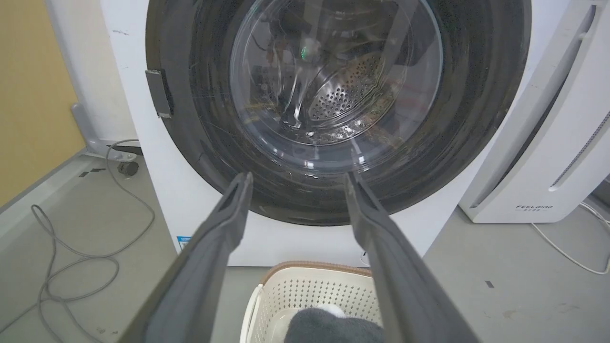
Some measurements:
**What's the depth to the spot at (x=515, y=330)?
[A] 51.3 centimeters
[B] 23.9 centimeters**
[A] 51.3 centimeters

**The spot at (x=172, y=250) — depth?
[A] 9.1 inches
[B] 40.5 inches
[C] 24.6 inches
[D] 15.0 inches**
[C] 24.6 inches

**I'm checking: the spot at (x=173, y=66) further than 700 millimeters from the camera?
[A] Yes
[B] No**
[B] No

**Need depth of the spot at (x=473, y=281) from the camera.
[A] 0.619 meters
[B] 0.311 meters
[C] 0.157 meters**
[A] 0.619 meters

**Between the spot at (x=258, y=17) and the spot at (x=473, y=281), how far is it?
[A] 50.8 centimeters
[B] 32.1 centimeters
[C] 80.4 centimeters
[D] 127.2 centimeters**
[C] 80.4 centimeters

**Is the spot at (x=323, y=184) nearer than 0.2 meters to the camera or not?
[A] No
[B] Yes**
[A] No

